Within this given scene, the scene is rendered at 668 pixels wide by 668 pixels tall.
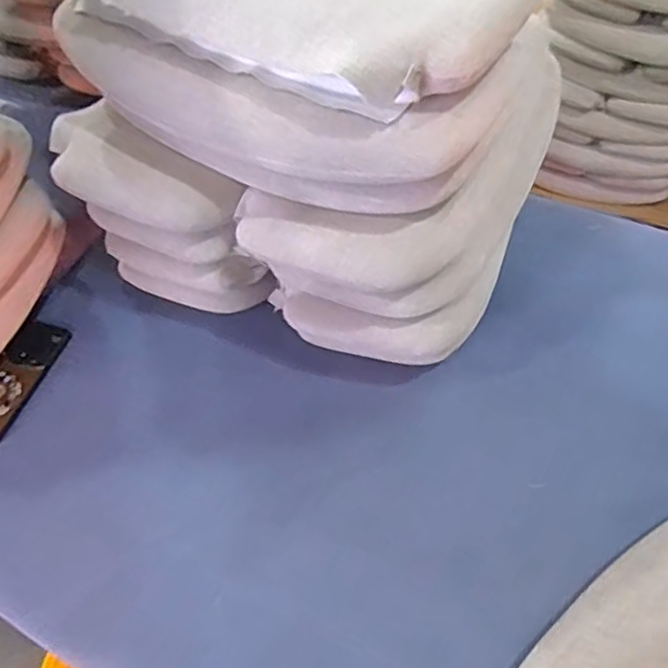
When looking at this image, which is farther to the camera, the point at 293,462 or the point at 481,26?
the point at 293,462

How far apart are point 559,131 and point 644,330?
3.080 ft

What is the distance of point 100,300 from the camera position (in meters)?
0.89

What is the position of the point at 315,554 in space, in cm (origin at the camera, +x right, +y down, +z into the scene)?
(-1.8, 23.1, 67.5)

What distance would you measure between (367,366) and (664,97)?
1.12m

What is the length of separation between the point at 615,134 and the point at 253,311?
115.0 centimetres

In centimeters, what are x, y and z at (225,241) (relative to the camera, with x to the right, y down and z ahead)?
(-11.4, -9.8, 70.1)

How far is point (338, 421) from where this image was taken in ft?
2.38

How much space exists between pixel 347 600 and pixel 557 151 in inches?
52.92

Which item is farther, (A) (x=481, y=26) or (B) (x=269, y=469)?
(B) (x=269, y=469)

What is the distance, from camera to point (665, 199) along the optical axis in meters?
1.62

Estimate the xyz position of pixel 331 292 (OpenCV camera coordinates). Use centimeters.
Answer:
(-0.2, -4.2, 65.1)

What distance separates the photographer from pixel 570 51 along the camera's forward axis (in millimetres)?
1425

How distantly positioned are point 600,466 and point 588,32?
110.7cm

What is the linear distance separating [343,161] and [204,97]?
146mm

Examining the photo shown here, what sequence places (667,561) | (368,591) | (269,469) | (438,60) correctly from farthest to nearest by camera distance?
(269,469)
(368,591)
(667,561)
(438,60)

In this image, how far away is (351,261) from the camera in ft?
1.92

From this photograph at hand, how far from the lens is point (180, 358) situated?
803 mm

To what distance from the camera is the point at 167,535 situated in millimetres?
711

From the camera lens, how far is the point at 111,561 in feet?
2.31

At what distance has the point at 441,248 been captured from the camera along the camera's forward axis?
0.62 m

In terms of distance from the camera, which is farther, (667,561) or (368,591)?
(368,591)

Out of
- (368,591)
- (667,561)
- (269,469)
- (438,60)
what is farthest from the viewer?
(269,469)
